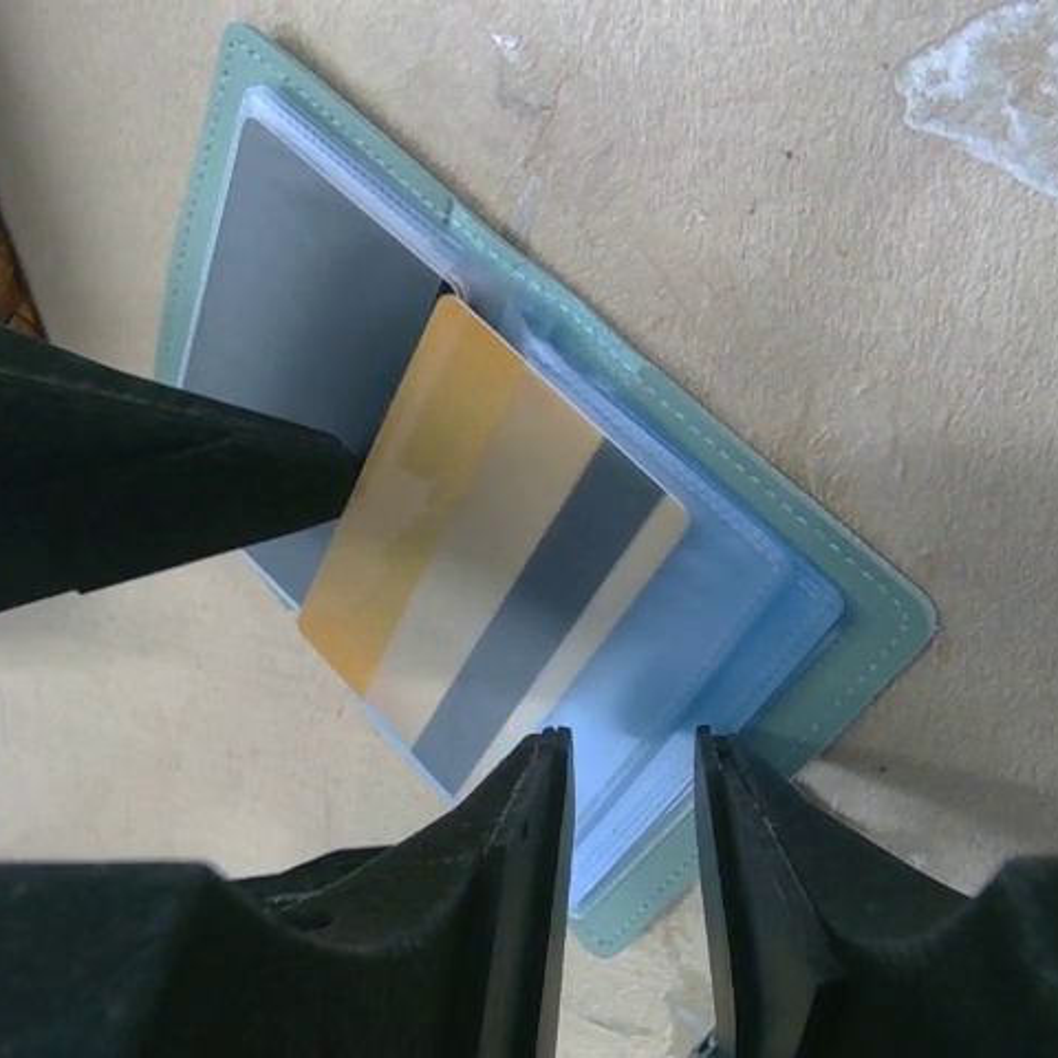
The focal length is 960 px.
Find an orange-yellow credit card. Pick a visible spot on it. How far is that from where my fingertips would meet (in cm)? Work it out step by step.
Where the fingertips would meet: pixel (631, 776), depth ~ 14.6 cm
Orange-yellow credit card: pixel (510, 530), depth ~ 16.5 cm
Forward = object depth - fingertip depth = 16.5 - 14.6 = 1.9 cm
Right of the fingertips ~ -2.1 cm
Down from the fingertips ~ -3.8 cm
Straight-line distance = sqrt(forward**2 + right**2 + down**2) = sqrt(1.9**2 + (-2.1)**2 + (-3.8)**2) = 4.7 cm
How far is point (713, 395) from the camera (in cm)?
14.7
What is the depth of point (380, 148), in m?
0.165
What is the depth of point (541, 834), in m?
0.115
